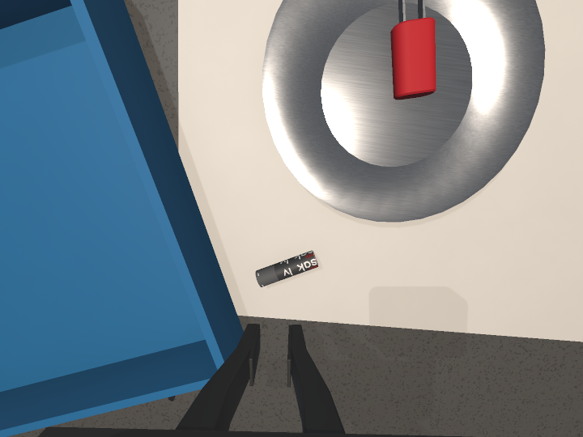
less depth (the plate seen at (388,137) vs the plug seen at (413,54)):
plug
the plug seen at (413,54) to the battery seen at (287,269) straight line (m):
0.171
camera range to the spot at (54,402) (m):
0.201
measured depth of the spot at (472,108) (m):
0.186
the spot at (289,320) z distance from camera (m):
0.227
